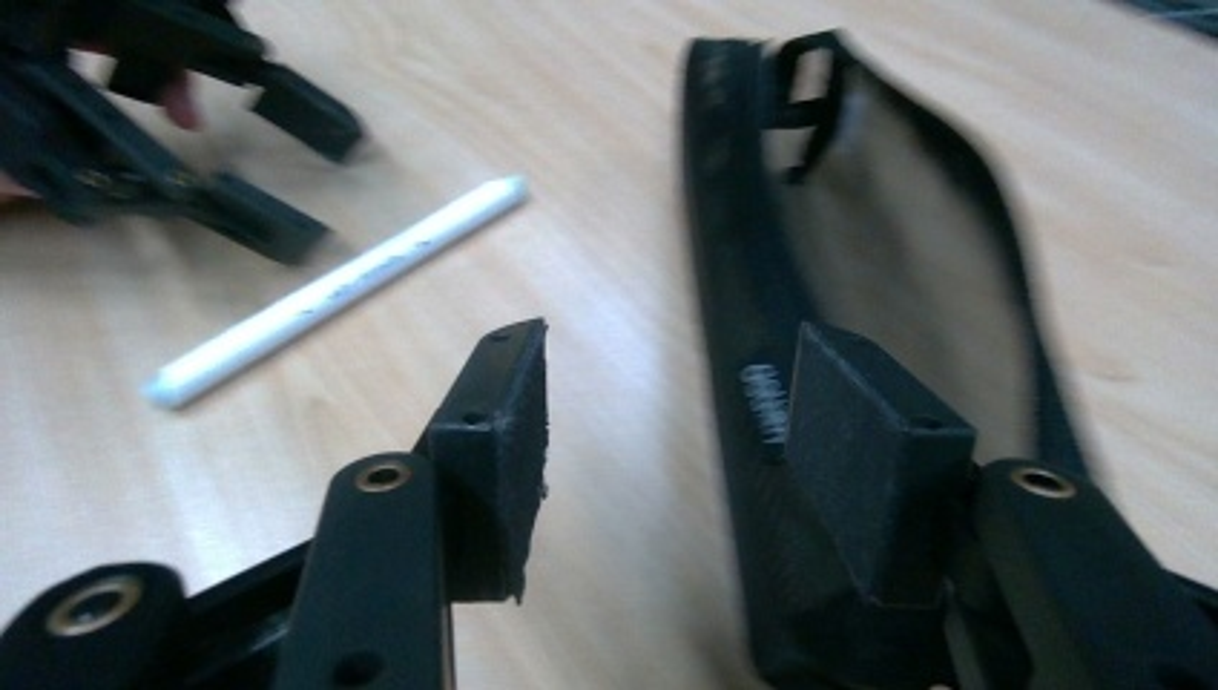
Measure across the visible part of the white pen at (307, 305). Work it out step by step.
Physical size ≈ 15.0 cm
Edge pixels: (151, 399), (520, 178)
Apparent size = √((520 - 151)² + (399 - 178)²) = 430 px
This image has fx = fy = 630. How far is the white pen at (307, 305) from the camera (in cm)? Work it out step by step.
Depth = focal length × physical size / apparent size = 630 × 15.0 / 430 = 22.0 cm
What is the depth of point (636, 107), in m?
0.295
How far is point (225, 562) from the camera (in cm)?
17.1
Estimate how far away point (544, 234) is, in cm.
24.6
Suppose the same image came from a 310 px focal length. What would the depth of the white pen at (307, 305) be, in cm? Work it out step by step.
Depth = focal length × physical size / apparent size = 310 × 15.0 / 430 = 10.8 cm
